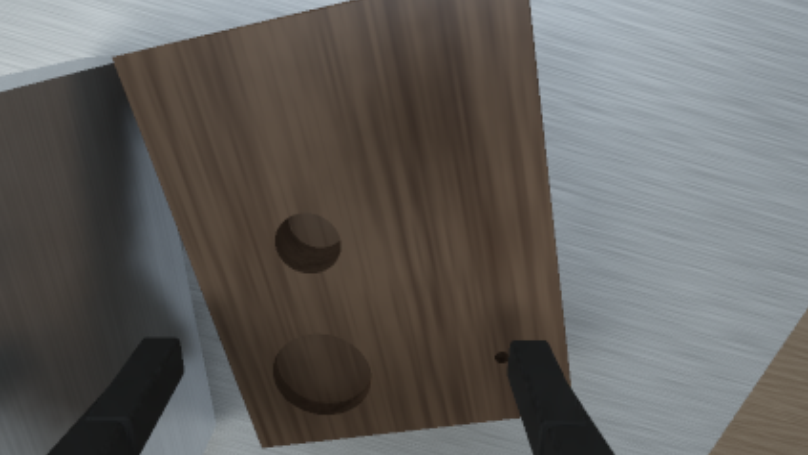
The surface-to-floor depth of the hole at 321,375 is 0.6 centimetres.
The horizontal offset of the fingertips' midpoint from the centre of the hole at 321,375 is 3.3 centimetres.
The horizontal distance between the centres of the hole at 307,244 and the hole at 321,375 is 4.8 centimetres.
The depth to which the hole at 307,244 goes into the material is 1.9 centimetres.
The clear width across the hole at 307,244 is 2.0 centimetres.
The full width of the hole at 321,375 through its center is 3.3 centimetres.
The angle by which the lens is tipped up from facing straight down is 24°.
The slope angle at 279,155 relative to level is 0°.
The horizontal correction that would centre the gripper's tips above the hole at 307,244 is 2.3 centimetres.
